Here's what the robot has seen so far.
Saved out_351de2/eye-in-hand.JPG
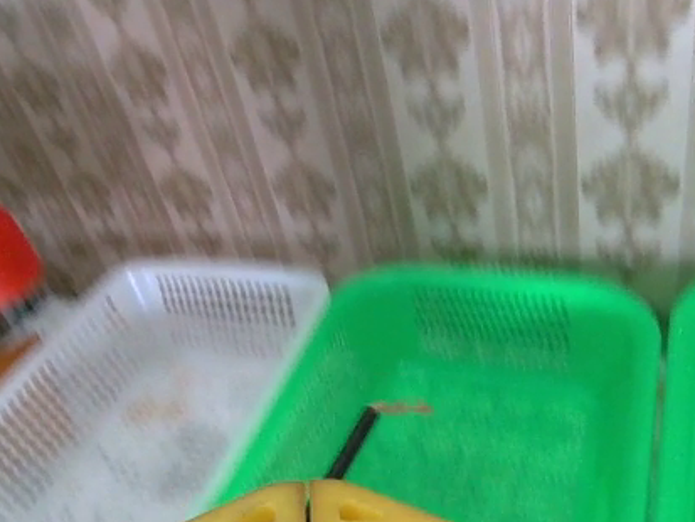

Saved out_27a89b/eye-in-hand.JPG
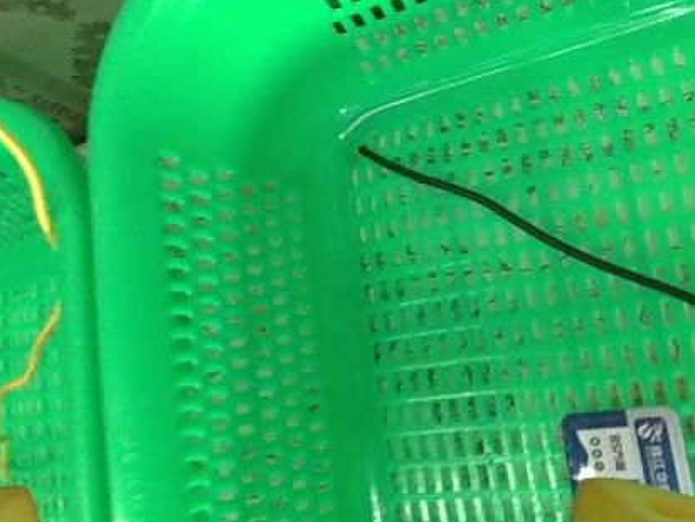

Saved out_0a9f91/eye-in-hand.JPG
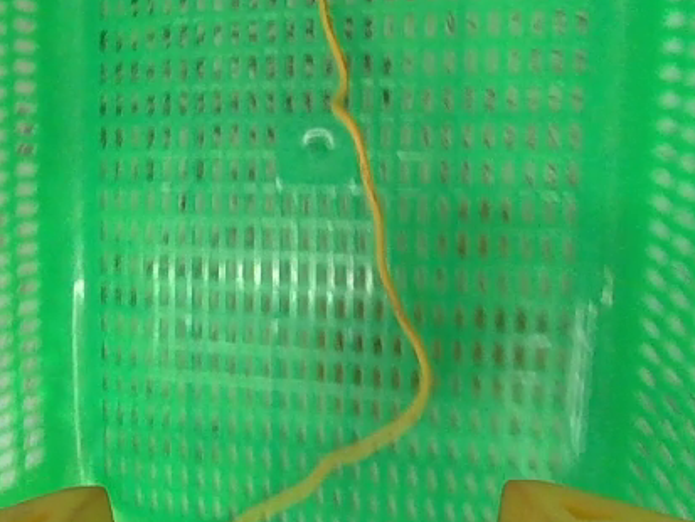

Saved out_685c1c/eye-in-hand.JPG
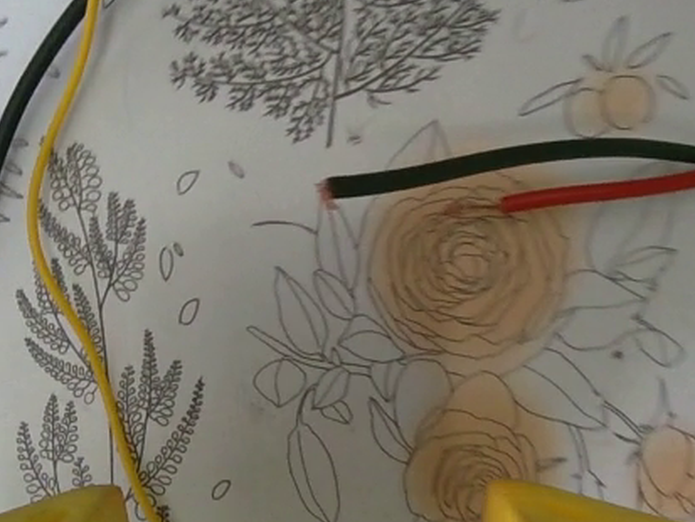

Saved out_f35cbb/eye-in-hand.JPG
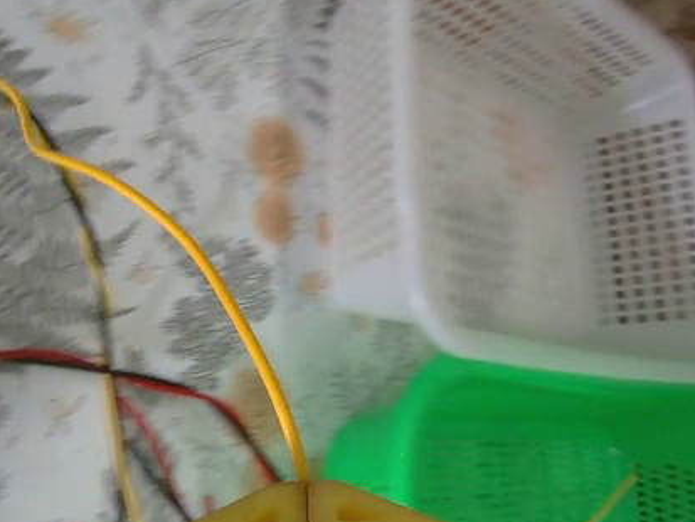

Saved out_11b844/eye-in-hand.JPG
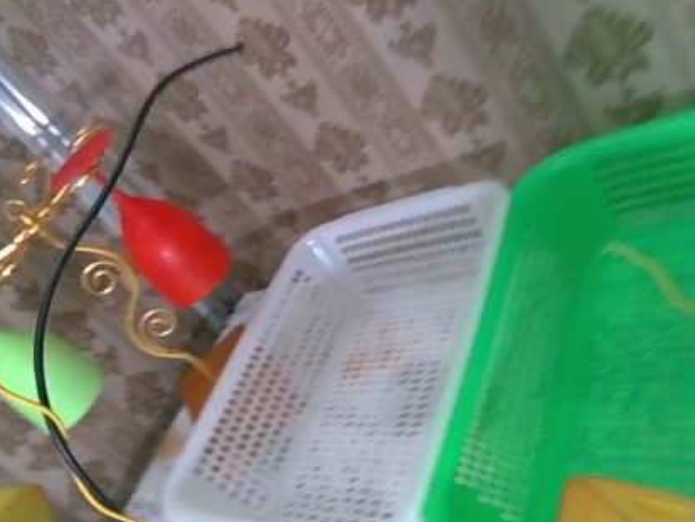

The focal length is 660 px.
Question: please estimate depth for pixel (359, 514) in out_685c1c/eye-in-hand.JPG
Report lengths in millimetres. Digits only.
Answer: 126

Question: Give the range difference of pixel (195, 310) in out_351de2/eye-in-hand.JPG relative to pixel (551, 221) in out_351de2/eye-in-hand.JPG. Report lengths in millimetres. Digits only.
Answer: 128

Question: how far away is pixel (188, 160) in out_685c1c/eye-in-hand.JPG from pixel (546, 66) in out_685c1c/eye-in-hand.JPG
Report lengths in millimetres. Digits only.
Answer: 71

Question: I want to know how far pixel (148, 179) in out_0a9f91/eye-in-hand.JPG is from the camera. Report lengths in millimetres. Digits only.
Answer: 240

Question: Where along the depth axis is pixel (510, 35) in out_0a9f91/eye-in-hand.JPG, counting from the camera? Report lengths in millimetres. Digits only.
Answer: 211

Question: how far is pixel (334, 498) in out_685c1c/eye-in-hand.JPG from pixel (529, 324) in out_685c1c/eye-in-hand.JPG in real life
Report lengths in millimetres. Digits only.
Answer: 50

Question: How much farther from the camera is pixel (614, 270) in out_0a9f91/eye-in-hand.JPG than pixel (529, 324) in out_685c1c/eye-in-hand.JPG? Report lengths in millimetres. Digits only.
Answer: 81

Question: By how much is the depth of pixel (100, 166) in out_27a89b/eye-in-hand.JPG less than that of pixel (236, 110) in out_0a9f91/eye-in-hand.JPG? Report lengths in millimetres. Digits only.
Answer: 38

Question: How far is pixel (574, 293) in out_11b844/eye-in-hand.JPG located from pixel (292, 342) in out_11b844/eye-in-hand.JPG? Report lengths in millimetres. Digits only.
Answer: 281

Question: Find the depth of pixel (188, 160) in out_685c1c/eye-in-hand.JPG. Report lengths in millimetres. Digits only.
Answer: 124

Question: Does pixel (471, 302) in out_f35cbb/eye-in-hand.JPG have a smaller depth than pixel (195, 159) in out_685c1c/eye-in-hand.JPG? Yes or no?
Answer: no

